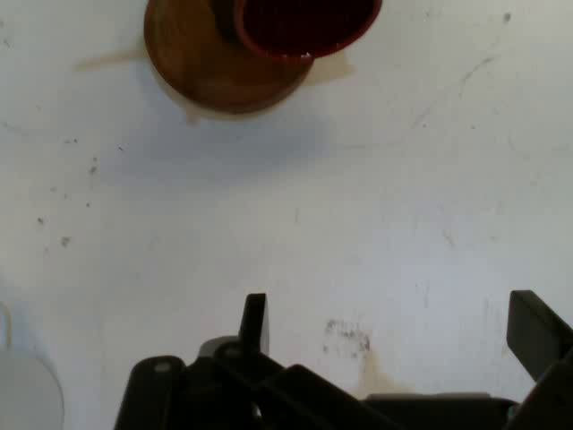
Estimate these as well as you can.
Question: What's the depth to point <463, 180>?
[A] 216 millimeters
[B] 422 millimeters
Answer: [B] 422 millimeters

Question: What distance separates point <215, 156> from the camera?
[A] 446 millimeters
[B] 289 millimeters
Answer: [A] 446 millimeters

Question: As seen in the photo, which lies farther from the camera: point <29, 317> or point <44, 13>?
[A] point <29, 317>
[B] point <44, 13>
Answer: [B] point <44, 13>

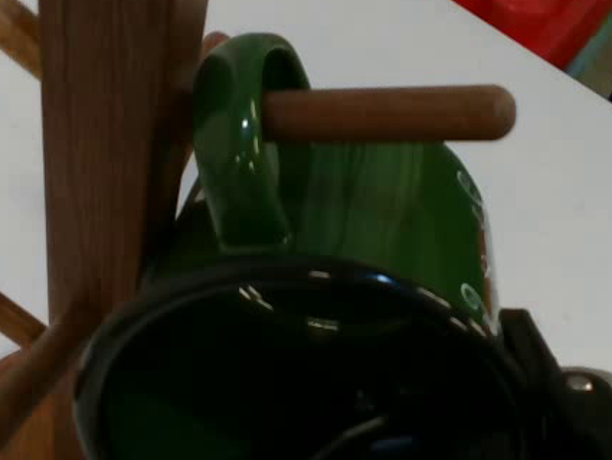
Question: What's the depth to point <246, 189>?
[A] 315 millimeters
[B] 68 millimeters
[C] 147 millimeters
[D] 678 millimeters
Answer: [C] 147 millimeters

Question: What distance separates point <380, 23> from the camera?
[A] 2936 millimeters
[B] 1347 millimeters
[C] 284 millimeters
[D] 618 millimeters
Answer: [D] 618 millimeters

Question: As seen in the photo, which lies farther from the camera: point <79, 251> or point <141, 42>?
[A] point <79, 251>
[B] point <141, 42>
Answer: [A] point <79, 251>

